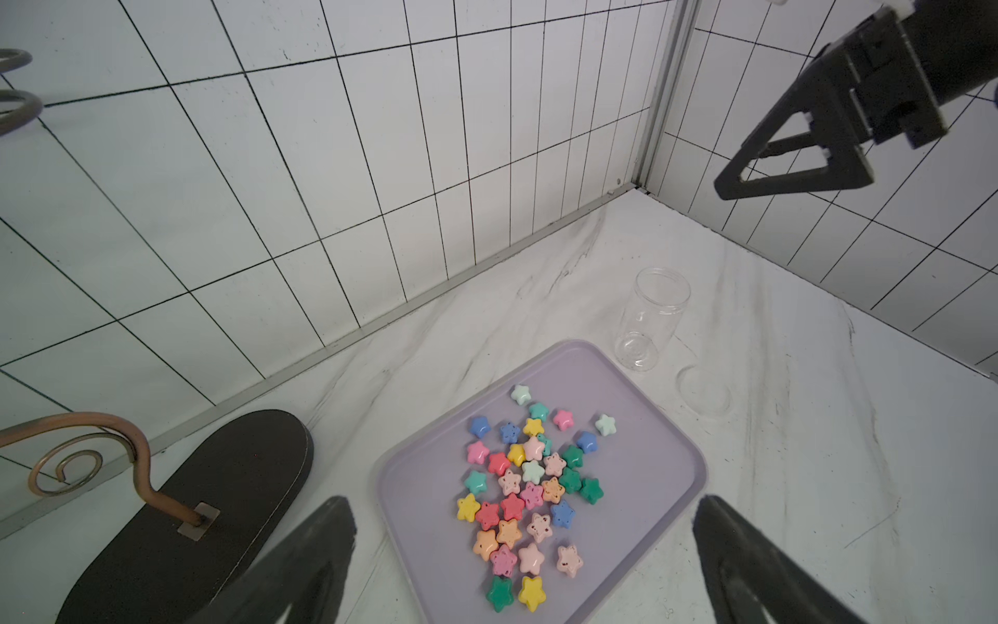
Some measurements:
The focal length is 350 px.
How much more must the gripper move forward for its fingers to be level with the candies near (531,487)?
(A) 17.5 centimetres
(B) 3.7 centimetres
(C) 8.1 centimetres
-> A
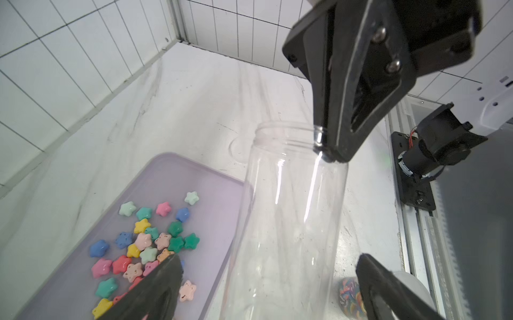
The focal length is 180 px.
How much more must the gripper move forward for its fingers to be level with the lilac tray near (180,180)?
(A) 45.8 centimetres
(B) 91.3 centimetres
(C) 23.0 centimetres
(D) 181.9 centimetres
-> C
